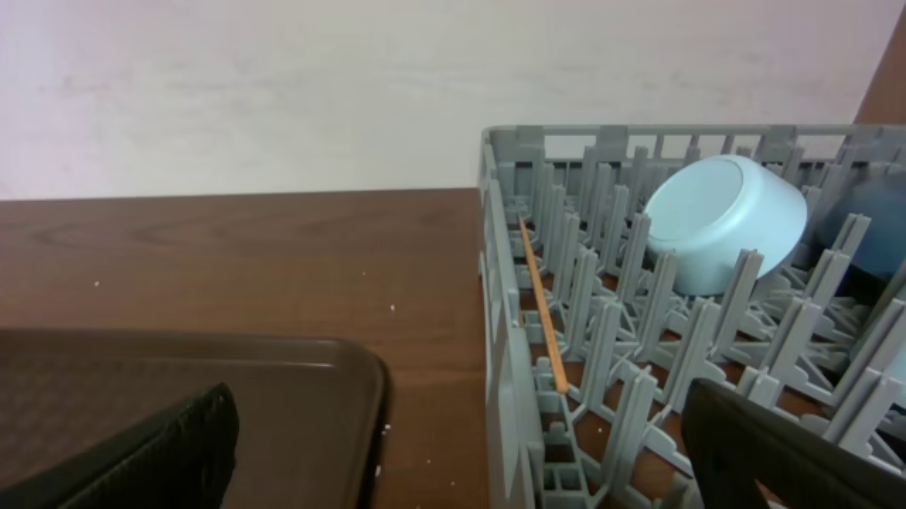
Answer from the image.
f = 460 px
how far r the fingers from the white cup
It's 31.1 cm.
